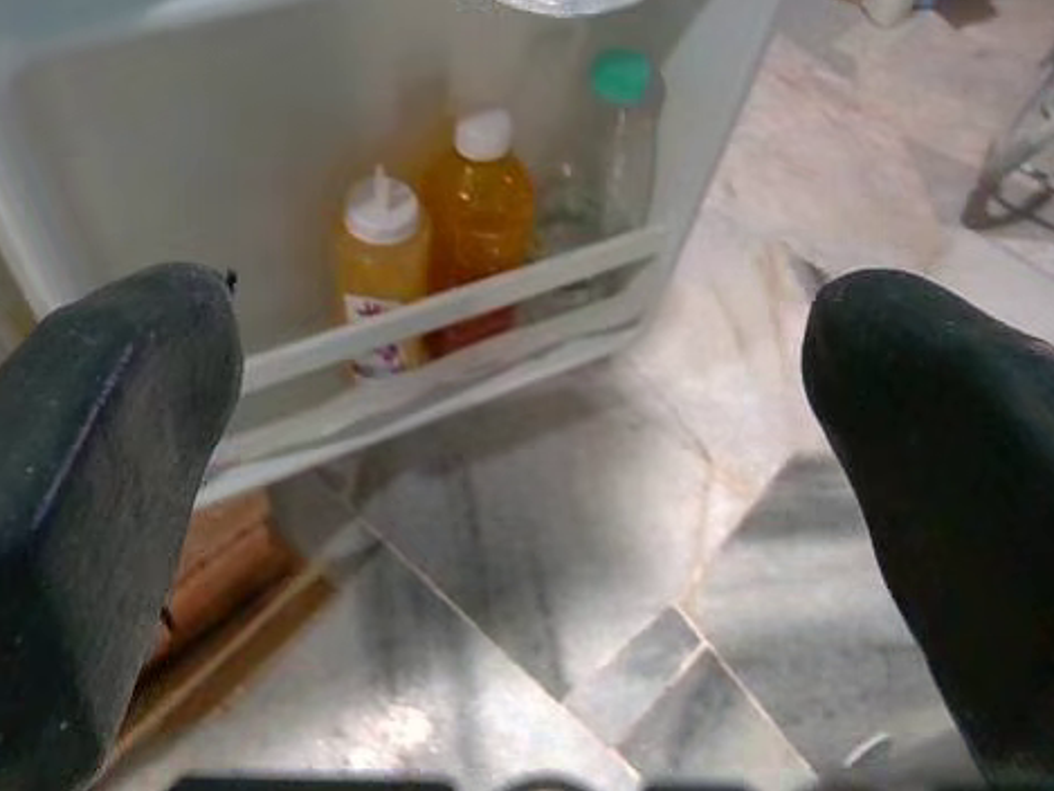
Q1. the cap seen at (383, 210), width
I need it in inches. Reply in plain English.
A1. The cap seen at (383, 210) measures 1.6 inches across.

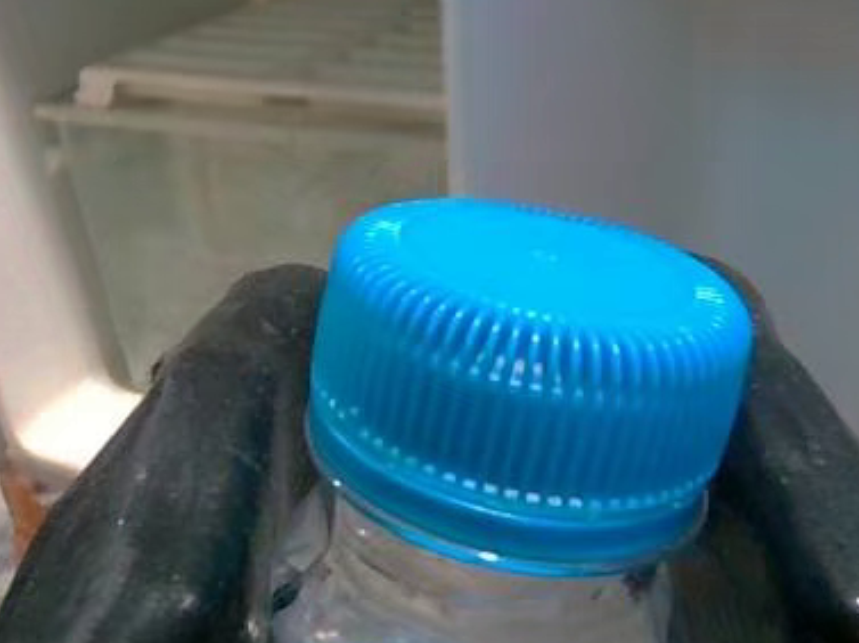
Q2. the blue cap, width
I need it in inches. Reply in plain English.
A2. The blue cap measures 1.2 inches across.

